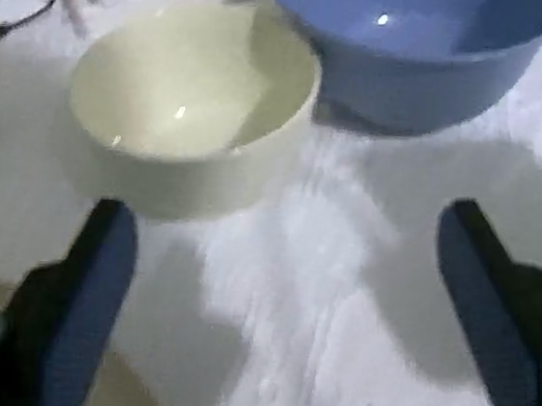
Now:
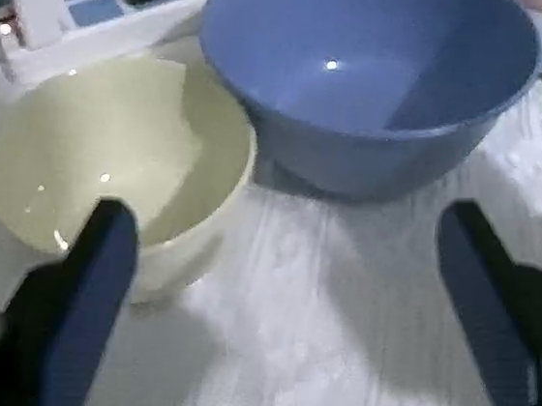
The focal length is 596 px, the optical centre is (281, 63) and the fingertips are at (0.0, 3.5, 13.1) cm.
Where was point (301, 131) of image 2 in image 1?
[363, 57]
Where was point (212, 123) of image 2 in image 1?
[278, 62]
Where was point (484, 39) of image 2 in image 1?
out of view
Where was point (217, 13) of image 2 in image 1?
out of view
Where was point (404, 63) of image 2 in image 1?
[449, 19]
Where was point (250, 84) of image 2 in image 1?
[317, 20]
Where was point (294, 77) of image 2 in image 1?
[350, 29]
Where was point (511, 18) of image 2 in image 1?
out of view
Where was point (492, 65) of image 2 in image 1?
[528, 16]
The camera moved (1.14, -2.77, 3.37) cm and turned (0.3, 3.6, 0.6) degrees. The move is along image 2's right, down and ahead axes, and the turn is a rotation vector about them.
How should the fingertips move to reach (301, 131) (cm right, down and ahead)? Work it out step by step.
In image 1: (363, 57)
Lens distortion: small
Corrected for the turn = (363, 57) rotated by (-0.3, -3.6, -0.6) degrees = (325, 59)
Parallax in y = 59 - 131 = -72 px
Pixels from centre = 59 - 63 = -4 px
Depth = (focal length * move down - pixels from centre * move ahead) / parallax = (596 * (-2.77) - (-4) * 3.37) / (-72) = (-1650.92 - (-13.48)) / (-72) = -1637.44 / (-72) = 22.7 cm
Right of the camera = (x - centre x) * depth / focal length = (301 - 281) * 22.7 / 596 = 0.8 cm
Down from the camera = (y - centre y) * depth / focal length = (131 - 63) * 22.7 / 596 = 2.6 cm
From the fingertips = (right, down, depth) - fingertips = (0.8, 2.6, 22.7) - (0.0, 3.5, 13.1) = (0.8, -0.9, 9.6) cm
Between the fingers? no
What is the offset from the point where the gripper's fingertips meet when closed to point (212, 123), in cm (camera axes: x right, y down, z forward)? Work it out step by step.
In image 1: (278, 62)
Lens distortion: small
Corrected for the turn = (278, 62) rotated by (-0.3, -3.6, -0.6) degrees = (240, 65)
Parallax in y = 65 - 123 = -58 px
Pixels from centre = 65 - 63 = 2 px
Depth = (focal length * move down - pixels from centre * move ahead) / parallax = (596 * (-2.77) - 2 * 3.37) / (-58) = (-1650.92 - 6.74) / (-58) = -1657.66 / (-58) = 28.6 cm
Right of the camera = (x - centre x) * depth / focal length = (212 - 281) * 28.6 / 596 = -3.3 cm
Down from the camera = (y - centre y) * depth / focal length = (123 - 63) * 28.6 / 596 = 2.9 cm
From the fingertips = (right, down, depth) - fingertips = (-3.3, 2.9, 28.6) - (0.0, 3.5, 13.1) = (-3.3, -0.6, 15.5) cm
Between the fingers? no
